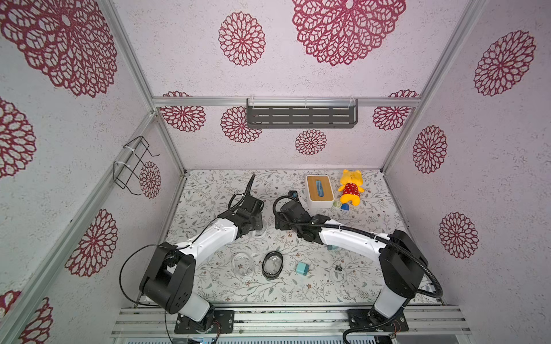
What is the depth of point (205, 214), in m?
1.052
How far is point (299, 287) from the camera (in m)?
0.834
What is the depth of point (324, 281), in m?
0.846
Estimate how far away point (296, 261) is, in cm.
90.0
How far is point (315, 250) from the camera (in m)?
0.931
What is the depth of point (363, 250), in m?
0.523
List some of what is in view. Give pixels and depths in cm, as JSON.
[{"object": "yellow plush bear toy", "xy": [351, 189], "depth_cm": 106.3}, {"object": "teal charger plug", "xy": [302, 268], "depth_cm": 86.1}, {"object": "black rimmed round lid", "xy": [272, 263], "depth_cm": 89.3}]
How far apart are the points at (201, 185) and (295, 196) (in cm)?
62.8
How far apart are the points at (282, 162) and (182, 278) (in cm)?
92.2
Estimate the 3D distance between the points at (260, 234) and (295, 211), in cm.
30.4
